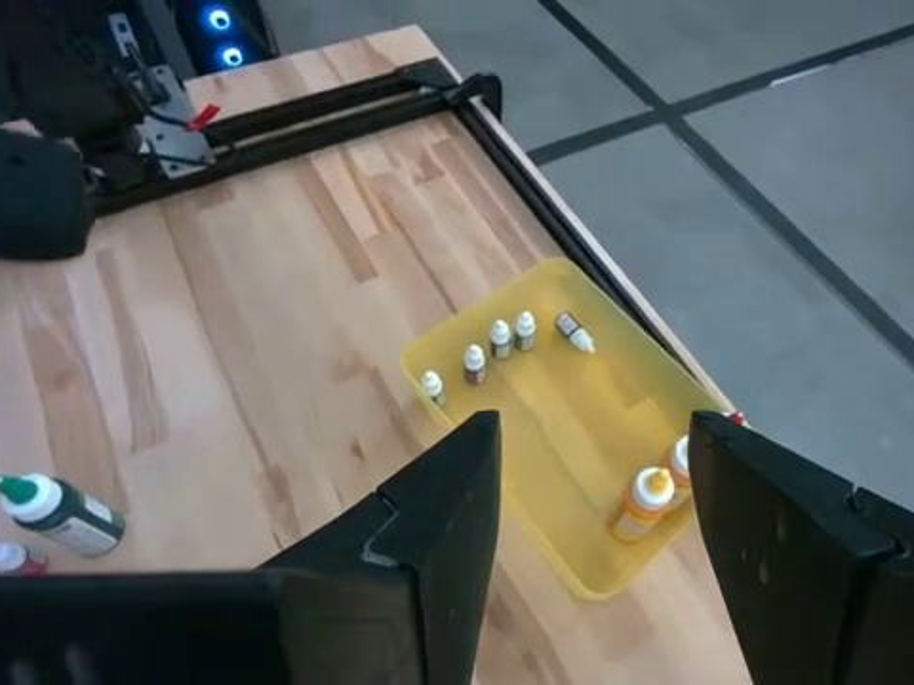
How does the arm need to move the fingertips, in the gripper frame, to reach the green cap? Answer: Estimate: 342 mm left, 167 mm down and 228 mm forward.
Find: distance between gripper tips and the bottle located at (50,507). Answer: About 449 mm from the bottle located at (50,507).
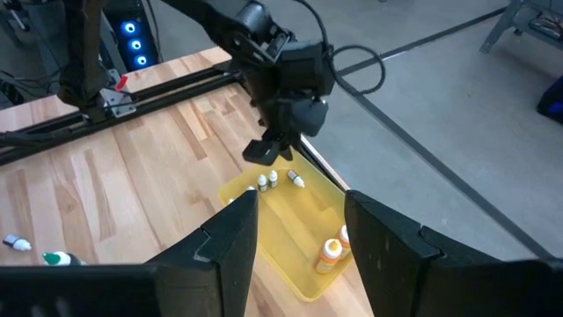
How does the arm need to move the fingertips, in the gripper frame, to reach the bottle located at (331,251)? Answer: Estimate: 69 mm right, 237 mm down and 266 mm forward.
